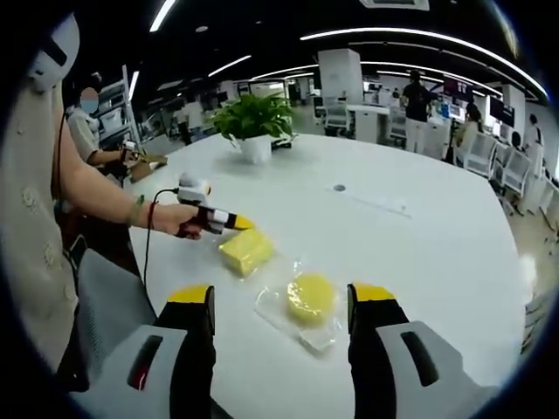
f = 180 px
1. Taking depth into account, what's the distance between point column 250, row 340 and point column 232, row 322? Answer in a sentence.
The segment joining point column 250, row 340 and point column 232, row 322 has a length of 1.8 inches.
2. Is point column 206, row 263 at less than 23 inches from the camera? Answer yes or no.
yes
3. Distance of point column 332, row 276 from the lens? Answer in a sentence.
From the viewpoint of this photo, point column 332, row 276 is 12.6 inches away.
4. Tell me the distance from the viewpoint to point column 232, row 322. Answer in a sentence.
In camera coordinates, point column 232, row 322 has a depth of 10.3 inches.
